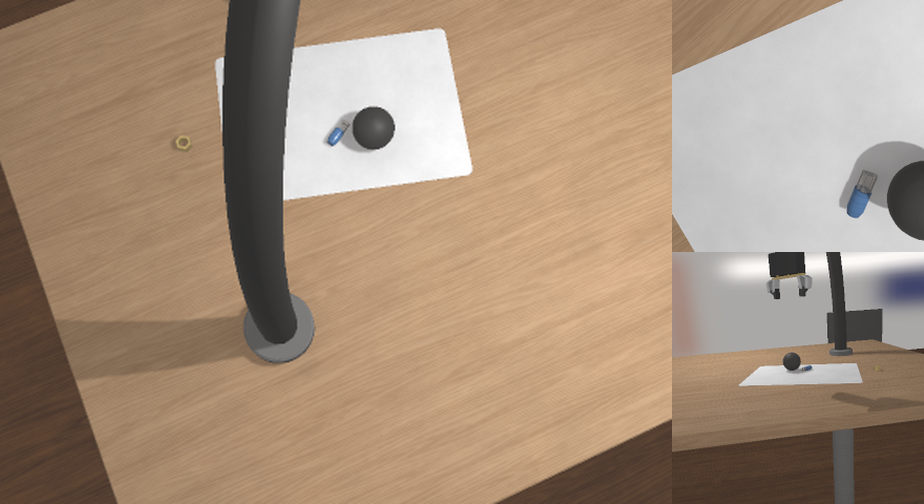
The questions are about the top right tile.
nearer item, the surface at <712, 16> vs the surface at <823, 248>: the surface at <712, 16>
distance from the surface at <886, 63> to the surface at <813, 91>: 5.8 centimetres
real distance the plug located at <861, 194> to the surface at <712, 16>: 17.6 centimetres
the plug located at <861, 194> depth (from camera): 35.0 centimetres
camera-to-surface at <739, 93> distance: 34.7 centimetres
